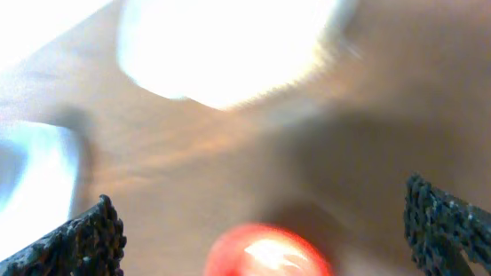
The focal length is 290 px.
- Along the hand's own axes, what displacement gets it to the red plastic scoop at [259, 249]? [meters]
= right: 0.004, then down: 0.064, then forward: 0.043
